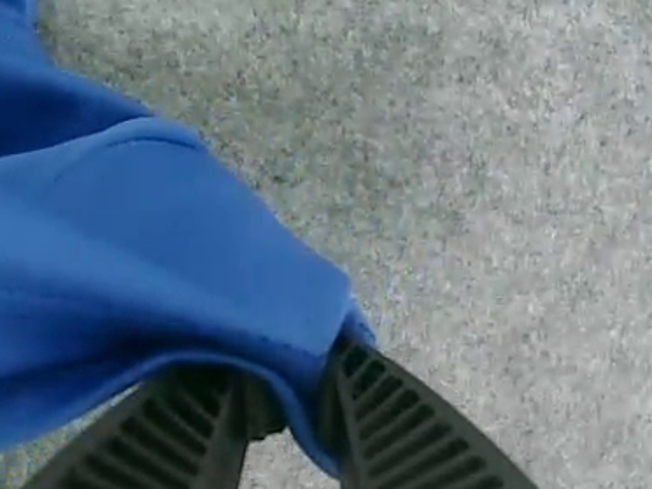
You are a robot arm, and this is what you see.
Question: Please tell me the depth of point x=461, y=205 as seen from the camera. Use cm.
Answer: 30.1 cm.

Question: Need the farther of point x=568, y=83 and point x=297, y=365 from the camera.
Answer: Point x=568, y=83.

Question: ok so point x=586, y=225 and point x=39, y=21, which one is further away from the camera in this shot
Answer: Point x=586, y=225.

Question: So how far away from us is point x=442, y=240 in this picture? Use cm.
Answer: 29.8 cm.

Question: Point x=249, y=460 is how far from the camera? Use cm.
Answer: 26.9 cm.

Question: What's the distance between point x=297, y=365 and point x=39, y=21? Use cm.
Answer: 16.0 cm.

